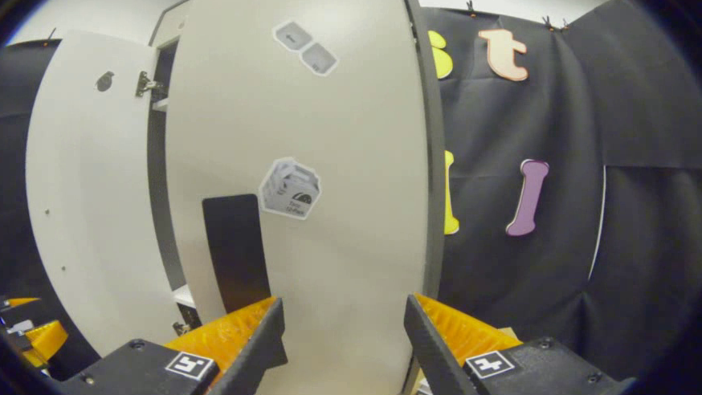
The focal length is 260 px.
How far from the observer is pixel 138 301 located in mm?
312

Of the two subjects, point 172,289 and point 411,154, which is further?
point 172,289

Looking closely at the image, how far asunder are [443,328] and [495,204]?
766mm

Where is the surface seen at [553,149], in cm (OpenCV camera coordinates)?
(69.8, -18.8, 66.2)

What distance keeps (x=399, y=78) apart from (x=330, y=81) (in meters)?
0.078

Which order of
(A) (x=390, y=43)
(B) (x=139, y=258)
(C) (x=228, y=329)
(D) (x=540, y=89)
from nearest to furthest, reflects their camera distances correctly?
(C) (x=228, y=329) < (A) (x=390, y=43) < (B) (x=139, y=258) < (D) (x=540, y=89)

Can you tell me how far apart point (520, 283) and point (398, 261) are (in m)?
0.784

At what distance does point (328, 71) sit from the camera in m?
0.235

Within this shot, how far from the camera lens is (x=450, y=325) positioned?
0.104m

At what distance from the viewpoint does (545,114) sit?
0.655m

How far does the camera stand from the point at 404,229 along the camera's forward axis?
277mm

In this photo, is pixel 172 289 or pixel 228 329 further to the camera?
pixel 172 289

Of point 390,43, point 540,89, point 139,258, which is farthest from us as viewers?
point 540,89

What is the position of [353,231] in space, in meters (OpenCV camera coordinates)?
(0.002, 0.040, 0.266)

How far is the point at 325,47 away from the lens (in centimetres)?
22.9

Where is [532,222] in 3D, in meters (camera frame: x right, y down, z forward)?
(0.621, 0.094, 0.712)

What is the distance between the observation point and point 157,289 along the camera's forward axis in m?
0.369

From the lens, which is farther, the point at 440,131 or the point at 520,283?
the point at 520,283

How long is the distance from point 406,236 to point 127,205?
45.2 centimetres

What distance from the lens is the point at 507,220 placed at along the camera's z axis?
2.411 ft

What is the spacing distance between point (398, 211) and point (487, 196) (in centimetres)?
60.9

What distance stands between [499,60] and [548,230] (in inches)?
27.47

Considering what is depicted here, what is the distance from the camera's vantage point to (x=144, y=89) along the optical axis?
323 mm
